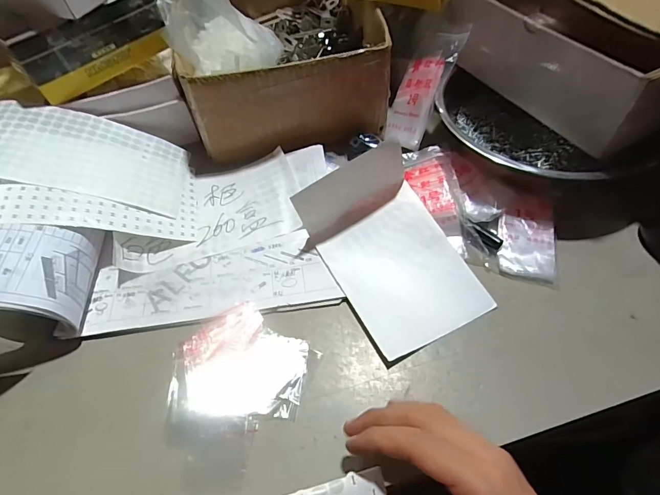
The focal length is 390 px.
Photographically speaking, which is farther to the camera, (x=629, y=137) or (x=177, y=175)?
(x=177, y=175)

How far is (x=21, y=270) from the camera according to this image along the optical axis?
0.347m

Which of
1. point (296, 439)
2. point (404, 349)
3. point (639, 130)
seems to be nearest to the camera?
point (296, 439)

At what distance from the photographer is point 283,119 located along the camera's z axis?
49.4cm

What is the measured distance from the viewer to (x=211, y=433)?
322 millimetres

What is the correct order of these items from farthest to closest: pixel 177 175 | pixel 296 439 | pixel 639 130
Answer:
pixel 177 175, pixel 639 130, pixel 296 439

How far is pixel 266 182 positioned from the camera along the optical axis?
1.614ft

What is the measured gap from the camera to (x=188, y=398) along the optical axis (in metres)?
0.337

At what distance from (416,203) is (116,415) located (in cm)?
35.2

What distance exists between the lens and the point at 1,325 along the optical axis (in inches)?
14.87

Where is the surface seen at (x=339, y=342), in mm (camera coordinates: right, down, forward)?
(9, 89, 368)

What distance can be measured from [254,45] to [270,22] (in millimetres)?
221

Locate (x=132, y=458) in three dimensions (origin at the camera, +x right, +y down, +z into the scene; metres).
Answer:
(-0.159, 0.171, 0.318)

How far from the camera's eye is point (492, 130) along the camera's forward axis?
0.517 m

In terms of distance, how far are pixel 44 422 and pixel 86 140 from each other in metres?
0.298

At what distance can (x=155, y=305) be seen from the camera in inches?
15.58

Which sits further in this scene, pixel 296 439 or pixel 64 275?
pixel 64 275

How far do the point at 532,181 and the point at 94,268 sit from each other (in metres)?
0.489

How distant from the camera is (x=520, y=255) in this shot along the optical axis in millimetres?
412

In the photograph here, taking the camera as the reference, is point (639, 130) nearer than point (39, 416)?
No

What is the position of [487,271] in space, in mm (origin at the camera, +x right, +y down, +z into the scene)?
(165, 25, 413)

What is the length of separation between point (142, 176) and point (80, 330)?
183mm

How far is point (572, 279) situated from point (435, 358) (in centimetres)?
17.0
